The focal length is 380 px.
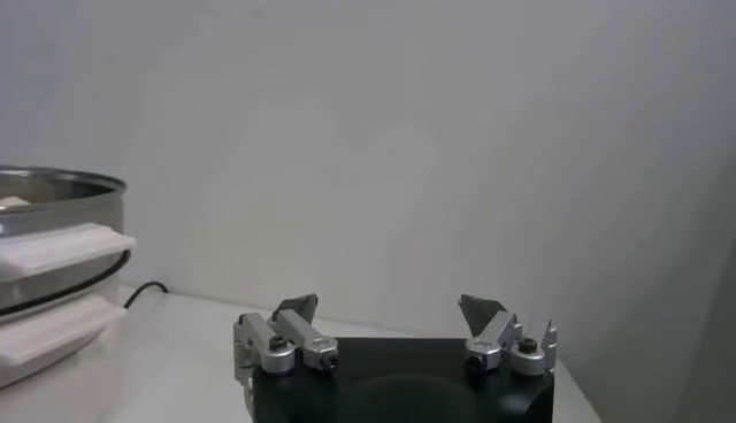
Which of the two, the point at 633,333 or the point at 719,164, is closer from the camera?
the point at 719,164

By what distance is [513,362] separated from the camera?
152mm

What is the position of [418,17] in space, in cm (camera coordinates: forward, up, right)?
(51.2, 26.7, 6.2)

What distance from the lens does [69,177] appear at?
427 mm

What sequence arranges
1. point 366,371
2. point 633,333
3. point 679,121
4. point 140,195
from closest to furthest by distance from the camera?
point 366,371 < point 679,121 < point 633,333 < point 140,195

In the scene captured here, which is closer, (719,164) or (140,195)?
(719,164)

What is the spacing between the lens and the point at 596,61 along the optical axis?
48.3 centimetres

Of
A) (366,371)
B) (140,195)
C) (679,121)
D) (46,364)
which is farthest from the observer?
(140,195)

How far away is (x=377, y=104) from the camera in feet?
1.769

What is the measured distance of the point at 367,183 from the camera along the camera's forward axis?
1.839 ft

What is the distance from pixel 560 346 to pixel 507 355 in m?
0.470

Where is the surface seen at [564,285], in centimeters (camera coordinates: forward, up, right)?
(53.9, -9.9, 27.2)

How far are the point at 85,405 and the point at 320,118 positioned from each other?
0.423 metres

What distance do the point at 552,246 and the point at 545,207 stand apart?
57 millimetres

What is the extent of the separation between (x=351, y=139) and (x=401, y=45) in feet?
0.478

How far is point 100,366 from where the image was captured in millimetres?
341

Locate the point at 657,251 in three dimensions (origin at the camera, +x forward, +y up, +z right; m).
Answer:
(0.510, -0.047, 0.385)

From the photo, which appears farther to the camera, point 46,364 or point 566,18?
point 566,18

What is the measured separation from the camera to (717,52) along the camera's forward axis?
0.460 m

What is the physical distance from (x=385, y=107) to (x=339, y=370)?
44.7 centimetres

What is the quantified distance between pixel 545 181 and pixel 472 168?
3.93 inches

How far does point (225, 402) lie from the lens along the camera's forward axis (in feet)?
1.312

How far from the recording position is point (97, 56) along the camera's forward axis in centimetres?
61.5
